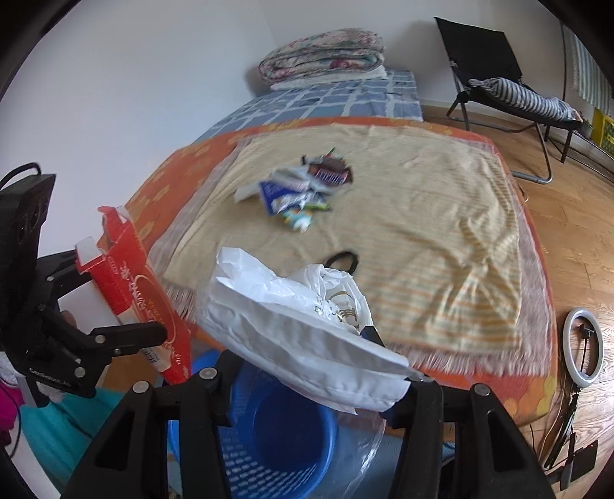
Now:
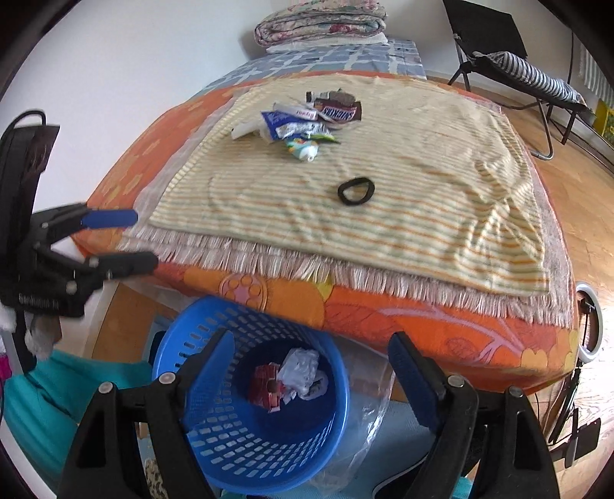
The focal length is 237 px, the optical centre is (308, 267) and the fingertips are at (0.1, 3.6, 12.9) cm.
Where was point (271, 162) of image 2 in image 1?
[269, 230]
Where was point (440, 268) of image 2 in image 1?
[410, 336]
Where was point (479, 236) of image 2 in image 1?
[452, 301]
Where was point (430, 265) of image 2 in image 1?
[401, 334]
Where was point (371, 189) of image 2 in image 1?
[355, 262]
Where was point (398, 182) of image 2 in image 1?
[381, 253]
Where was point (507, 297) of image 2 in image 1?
[476, 356]
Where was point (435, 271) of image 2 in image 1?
[406, 339]
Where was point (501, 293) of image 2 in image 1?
[470, 353]
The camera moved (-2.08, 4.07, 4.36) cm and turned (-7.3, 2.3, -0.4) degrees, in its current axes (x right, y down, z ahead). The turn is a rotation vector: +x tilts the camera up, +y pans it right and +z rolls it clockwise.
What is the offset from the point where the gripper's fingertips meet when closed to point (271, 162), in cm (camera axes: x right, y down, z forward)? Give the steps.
In image 1: (269, 230)
Lens distortion: too large to triangulate
Depth by eye ≈ 28.8 cm
Right of the camera ≈ -5.0 cm
Down from the camera ≈ -13.9 cm
Offset = (right, down, depth) - fingertips = (-5.0, -13.9, 28.8) - (0.1, 3.6, 12.9) = (-5.1, -17.5, 15.9) cm
Between the fingers? no
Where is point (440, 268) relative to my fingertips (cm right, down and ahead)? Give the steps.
In image 1: (410, 336)
Lens distortion: too large to triangulate
Depth by eye ≈ 18.7 cm
Right of the camera ≈ 11.7 cm
Down from the camera ≈ 0.1 cm
Offset = (right, down, depth) - fingertips = (11.7, 0.1, 18.7) - (0.1, 3.6, 12.9) = (11.6, -3.5, 5.8) cm
Between the fingers? no
